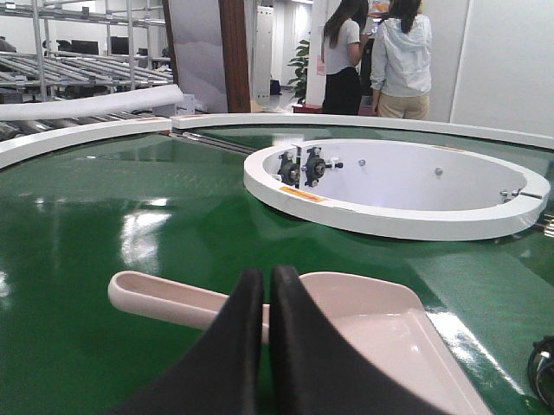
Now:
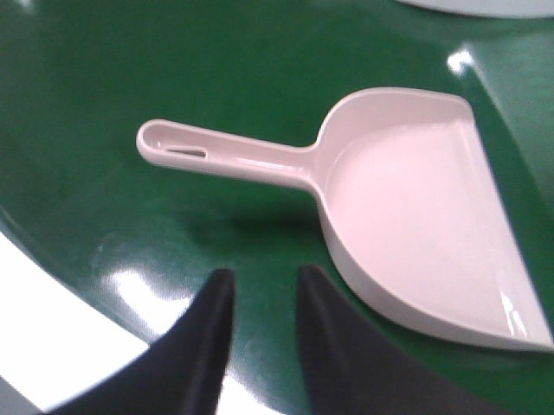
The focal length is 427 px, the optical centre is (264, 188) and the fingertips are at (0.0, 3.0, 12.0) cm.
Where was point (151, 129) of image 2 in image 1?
[123, 277]
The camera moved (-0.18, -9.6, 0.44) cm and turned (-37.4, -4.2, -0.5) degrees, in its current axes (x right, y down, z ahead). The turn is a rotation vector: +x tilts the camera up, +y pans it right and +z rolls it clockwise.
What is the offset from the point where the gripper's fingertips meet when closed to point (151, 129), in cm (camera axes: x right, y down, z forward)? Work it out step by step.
Match in image 1: (123, 277)
Lens distortion: small
With the camera's turn undone = (123, 277) rotated by (37.4, 4.2, 0.5) degrees = (148, -17)
Disparity in y = -17 − 129 = -146 px
Pixels from centre = -17 − 188 = -205 px
Depth = (focal length × move down − pixels from centre × move ahead) / disparity = (427 × (-9.6) − (-205) × 0.44) / (-146) = (-4099.2 − (-90.2)) / (-146) = -4009 / (-146) = 27.5 cm
Right of the camera = (x − centre x) × depth / focal length = (151 − 264) × 27.5 / 427 = -7.3 cm
Down from the camera = (y − centre y) × depth / focal length = (129 − 188) × 27.5 / 427 = -3.8 cm
Offset = (right, down, depth) − fingertips = (-7.3, -3.8, 27.5) − (0.0, 3.0, 12.0) = (-7.3, -6.8, 15.5) cm
Between the fingers? no
